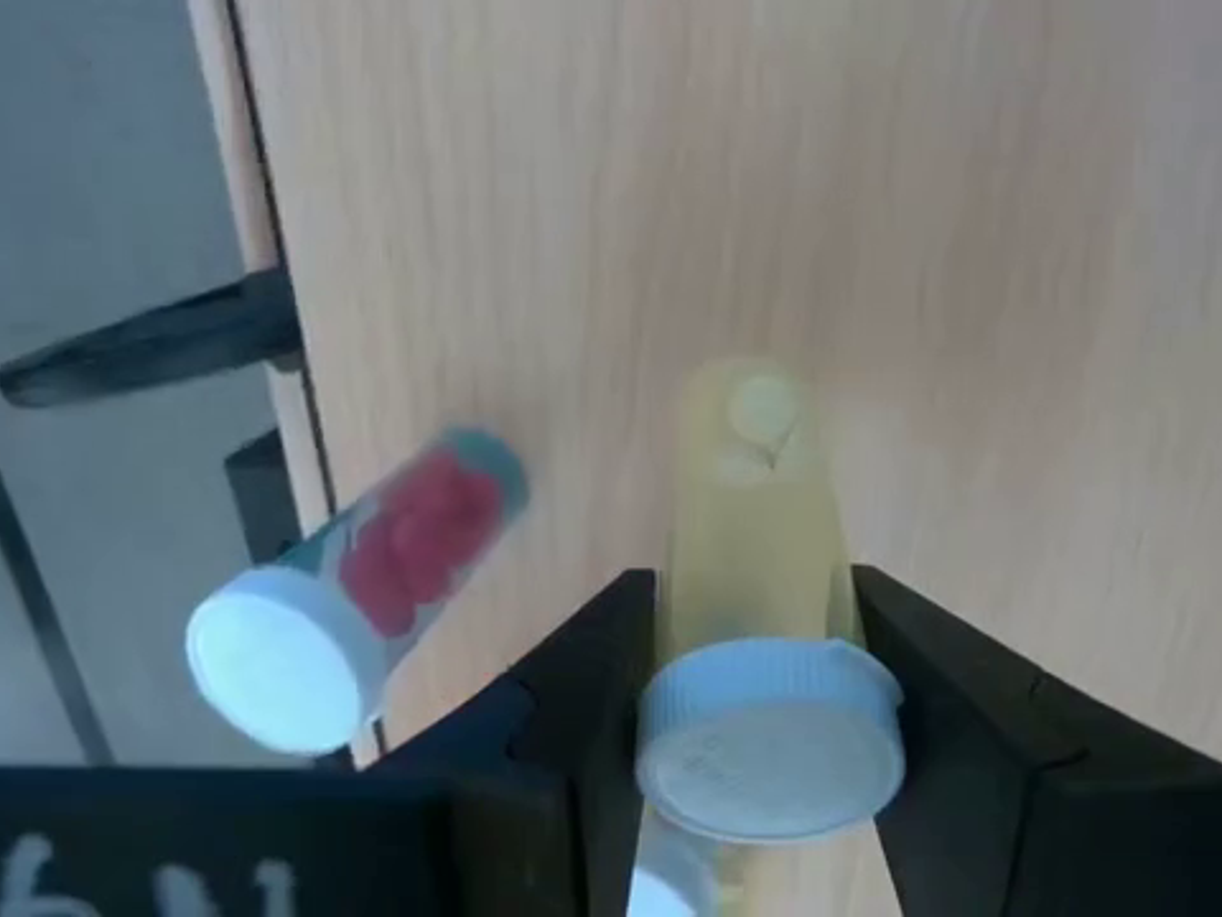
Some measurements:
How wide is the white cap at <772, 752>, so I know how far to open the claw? 0.9 in
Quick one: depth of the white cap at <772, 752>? 3.0 in
